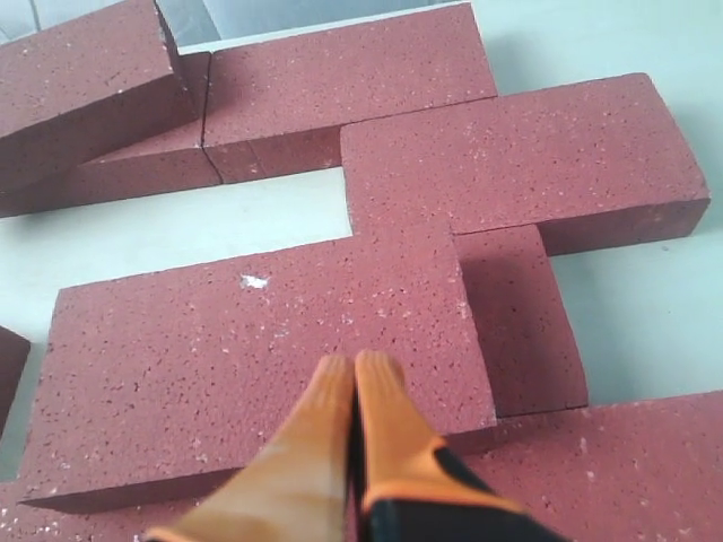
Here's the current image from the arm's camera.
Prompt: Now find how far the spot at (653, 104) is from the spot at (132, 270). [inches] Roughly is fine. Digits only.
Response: 16

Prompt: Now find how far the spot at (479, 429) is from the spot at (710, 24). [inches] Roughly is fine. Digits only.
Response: 18

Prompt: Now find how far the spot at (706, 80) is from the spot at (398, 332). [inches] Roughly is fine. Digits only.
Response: 15

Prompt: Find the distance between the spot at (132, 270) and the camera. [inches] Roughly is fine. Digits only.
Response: 18

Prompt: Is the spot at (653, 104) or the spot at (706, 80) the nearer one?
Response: spot at (653, 104)

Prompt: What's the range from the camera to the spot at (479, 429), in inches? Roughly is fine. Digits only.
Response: 10

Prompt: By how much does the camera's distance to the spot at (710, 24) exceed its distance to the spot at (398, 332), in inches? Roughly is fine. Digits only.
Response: 9

